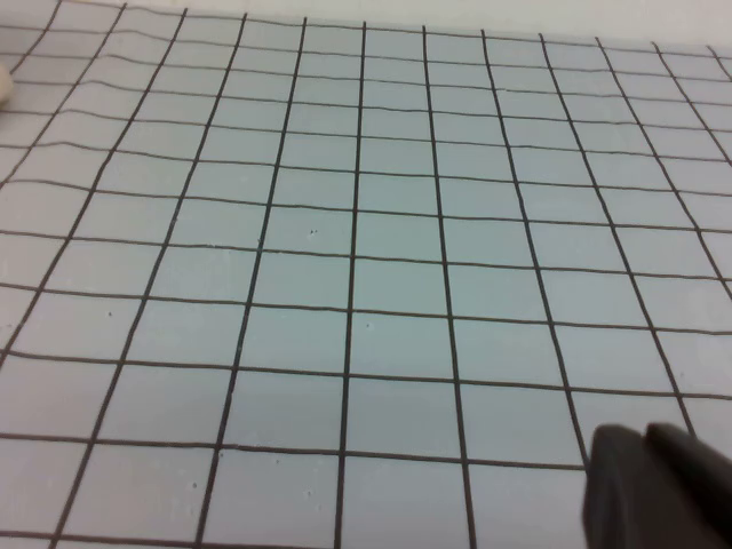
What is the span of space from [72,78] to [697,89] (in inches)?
18.18

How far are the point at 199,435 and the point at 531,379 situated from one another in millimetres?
150

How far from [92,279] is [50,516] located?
127 millimetres

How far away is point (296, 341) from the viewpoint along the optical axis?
0.323m

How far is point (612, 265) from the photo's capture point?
0.381 m

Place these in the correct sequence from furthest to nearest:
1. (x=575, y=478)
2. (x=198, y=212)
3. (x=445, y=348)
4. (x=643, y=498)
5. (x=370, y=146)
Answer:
(x=370, y=146), (x=198, y=212), (x=445, y=348), (x=575, y=478), (x=643, y=498)

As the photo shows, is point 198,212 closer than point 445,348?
No

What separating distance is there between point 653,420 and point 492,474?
0.268 ft

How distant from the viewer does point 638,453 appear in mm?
103

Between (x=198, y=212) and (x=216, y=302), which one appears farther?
(x=198, y=212)

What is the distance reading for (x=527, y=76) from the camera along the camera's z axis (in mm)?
533

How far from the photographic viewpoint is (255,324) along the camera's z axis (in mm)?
329

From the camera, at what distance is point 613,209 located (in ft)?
1.368

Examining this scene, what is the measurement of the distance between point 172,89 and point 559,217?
27.4cm

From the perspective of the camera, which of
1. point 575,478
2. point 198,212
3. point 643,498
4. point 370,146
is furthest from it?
point 370,146

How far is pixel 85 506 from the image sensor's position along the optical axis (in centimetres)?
25.6

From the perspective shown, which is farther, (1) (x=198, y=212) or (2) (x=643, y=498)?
(1) (x=198, y=212)

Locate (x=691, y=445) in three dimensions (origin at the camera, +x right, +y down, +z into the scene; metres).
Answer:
(0.049, 0.024, 0.105)

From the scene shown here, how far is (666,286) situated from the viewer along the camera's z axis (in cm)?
37.2

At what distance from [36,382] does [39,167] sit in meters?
0.166

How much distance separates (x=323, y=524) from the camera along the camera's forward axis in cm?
25.9

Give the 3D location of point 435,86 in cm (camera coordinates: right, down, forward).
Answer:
(5.2, -14.9, 51.0)

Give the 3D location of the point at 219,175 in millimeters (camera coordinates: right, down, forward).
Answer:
(-86, -68, 413)
